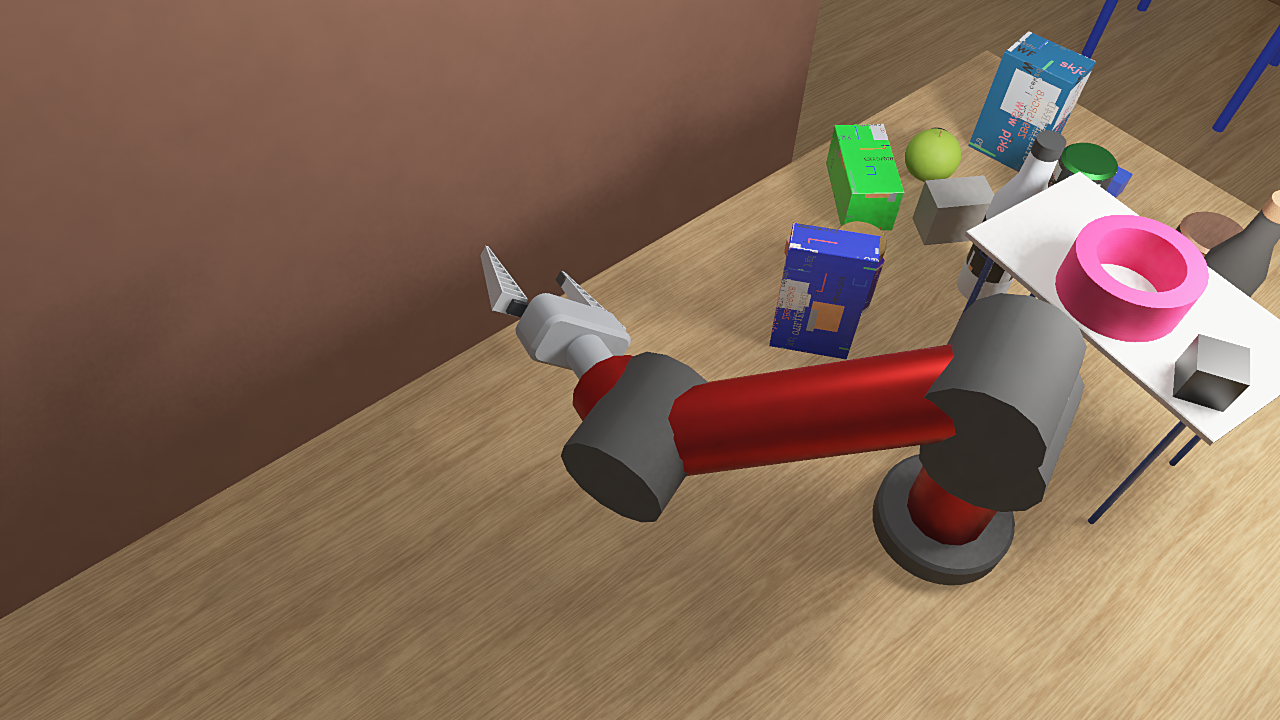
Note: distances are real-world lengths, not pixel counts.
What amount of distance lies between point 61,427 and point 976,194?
1235 millimetres

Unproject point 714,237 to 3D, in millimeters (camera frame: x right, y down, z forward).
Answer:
(97, -159, 1148)

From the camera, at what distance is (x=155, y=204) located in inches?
41.78

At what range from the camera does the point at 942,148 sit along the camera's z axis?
3.796 feet

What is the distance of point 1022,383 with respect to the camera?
0.659 meters

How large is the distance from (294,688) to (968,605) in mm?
642

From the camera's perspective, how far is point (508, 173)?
1408mm

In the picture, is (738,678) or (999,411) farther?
(738,678)

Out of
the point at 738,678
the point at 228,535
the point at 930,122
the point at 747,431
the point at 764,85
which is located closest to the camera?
the point at 747,431

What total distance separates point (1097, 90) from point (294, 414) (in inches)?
85.47

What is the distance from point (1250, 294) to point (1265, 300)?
0.199 meters

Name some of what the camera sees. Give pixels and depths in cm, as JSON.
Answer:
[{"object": "block", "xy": [1212, 372], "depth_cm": 71.1}]

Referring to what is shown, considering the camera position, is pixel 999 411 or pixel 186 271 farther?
pixel 186 271

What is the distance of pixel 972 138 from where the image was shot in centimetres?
124.1

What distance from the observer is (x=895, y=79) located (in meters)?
2.392

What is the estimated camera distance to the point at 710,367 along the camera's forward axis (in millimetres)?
1026

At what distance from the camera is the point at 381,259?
1.355 meters

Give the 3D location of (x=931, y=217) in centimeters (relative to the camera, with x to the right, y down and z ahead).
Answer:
(36.6, -17.9, 110.9)
